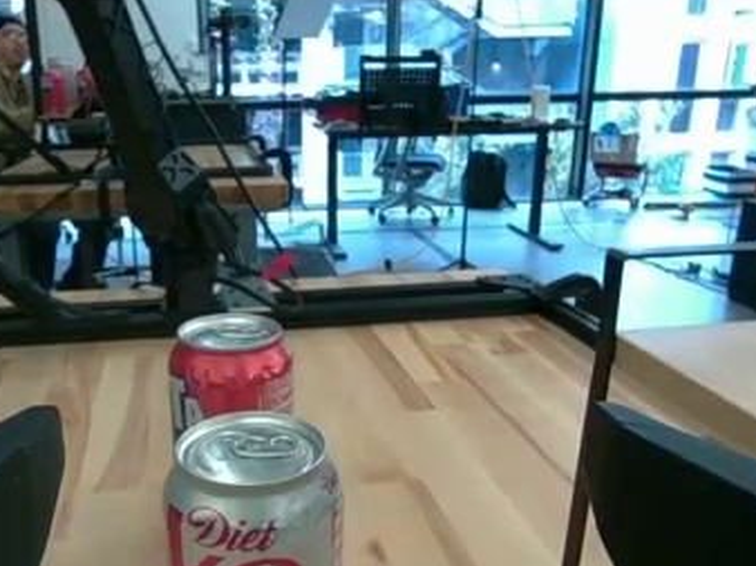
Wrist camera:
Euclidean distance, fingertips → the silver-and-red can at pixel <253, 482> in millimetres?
131
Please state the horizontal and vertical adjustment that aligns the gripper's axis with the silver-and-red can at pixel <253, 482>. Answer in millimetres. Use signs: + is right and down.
[-16, 75]
